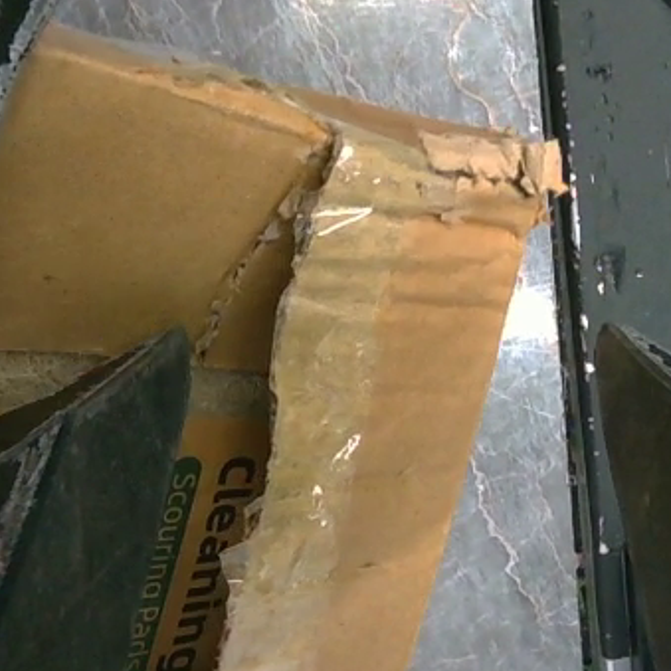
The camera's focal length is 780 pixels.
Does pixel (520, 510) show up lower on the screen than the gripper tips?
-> yes
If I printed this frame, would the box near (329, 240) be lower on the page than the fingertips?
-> no
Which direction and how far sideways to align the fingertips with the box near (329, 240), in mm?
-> left: 11 mm
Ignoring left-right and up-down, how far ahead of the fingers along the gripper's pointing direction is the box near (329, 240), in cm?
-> 0.7 cm
